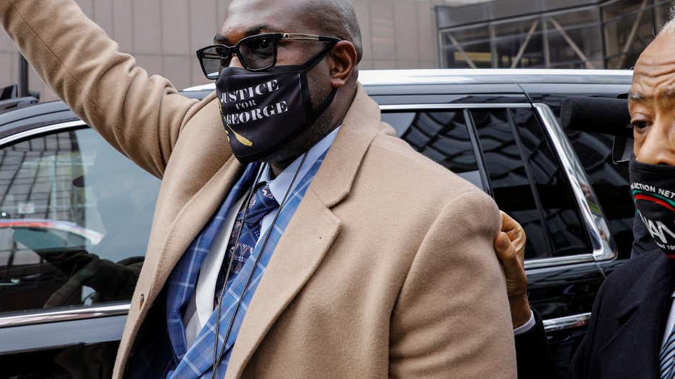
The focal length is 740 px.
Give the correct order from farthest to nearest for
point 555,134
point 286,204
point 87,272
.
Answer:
point 555,134 > point 87,272 > point 286,204

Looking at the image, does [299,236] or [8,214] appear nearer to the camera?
[299,236]

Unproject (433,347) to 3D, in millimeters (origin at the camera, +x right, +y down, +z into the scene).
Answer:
(180, 295, 1401)

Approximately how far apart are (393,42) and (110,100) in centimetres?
2272

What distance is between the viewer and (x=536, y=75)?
122 inches

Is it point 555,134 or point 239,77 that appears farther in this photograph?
point 555,134

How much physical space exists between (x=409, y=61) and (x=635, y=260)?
23.3 metres

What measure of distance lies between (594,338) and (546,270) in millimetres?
1021

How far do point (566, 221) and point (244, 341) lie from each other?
1723 millimetres

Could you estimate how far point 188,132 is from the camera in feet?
6.75

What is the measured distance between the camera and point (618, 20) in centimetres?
2318

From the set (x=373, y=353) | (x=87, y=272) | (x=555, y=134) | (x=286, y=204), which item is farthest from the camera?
(x=555, y=134)

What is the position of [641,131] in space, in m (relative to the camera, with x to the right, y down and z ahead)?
(0.60, -0.11, 1.46)

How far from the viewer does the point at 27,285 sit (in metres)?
2.43

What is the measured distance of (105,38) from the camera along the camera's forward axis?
7.42ft

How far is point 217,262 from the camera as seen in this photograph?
5.83ft

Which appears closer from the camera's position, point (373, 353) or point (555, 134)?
point (373, 353)

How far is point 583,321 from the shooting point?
2702 mm

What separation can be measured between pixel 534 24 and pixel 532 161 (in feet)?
74.9

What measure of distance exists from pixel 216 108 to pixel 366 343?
0.92 metres

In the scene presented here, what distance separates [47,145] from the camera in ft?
8.37

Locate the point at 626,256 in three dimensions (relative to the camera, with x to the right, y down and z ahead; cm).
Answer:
(111, 26, 286)

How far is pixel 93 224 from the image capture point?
8.46 ft
